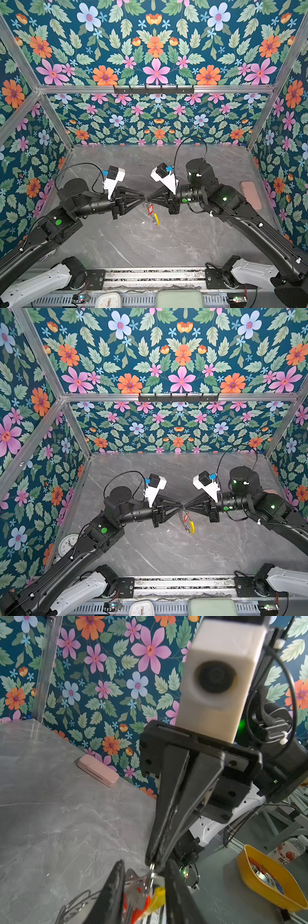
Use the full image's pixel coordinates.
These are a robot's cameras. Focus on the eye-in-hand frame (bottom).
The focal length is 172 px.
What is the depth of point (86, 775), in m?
0.66
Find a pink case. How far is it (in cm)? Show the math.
Pixel: (97, 771)
Opposite edges: (80, 758), (116, 782)
Span in pixels = sqrt((116 - 80)^2 + (782 - 758)^2) = 43 px
Physical span ≈ 16.7 cm
Distance from the camera = focal length * physical span / span in pixels = 172 * 16.7 / 43 = 66.8 cm
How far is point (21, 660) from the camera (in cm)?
62.2
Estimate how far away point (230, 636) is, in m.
0.08
